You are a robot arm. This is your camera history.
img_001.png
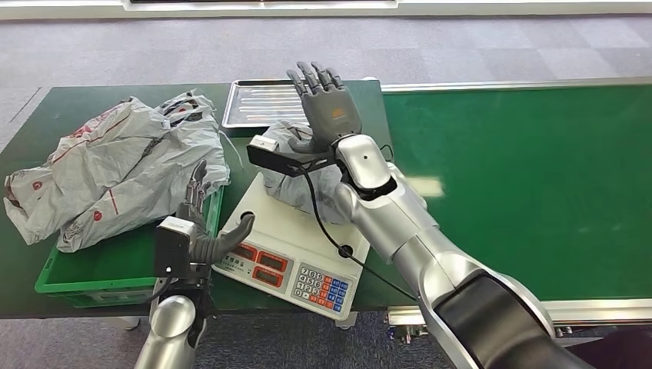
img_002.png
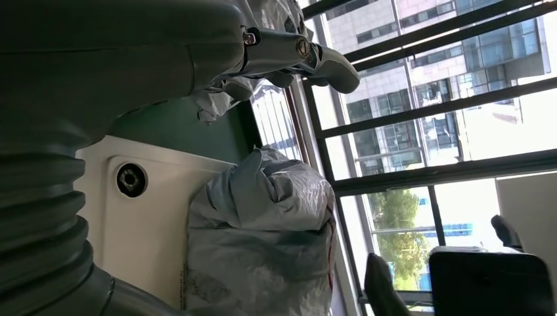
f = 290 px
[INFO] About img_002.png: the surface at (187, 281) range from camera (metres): 0.303
